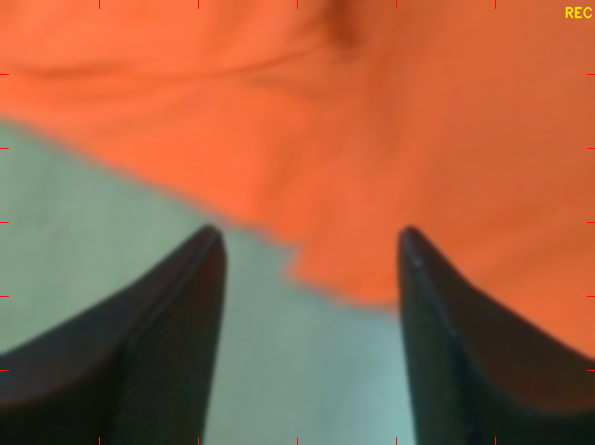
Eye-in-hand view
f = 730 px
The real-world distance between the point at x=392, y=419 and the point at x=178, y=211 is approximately 5.0 inches.
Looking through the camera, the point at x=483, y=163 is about 10.8 inches away.
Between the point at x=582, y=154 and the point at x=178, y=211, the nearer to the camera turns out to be the point at x=582, y=154.
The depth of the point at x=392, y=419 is 11.5 inches.
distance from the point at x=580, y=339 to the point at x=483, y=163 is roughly 2.9 inches
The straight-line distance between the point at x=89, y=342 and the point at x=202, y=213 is 9.1 inches.
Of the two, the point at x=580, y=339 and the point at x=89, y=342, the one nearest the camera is the point at x=89, y=342.
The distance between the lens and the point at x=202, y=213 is 12.6 inches.
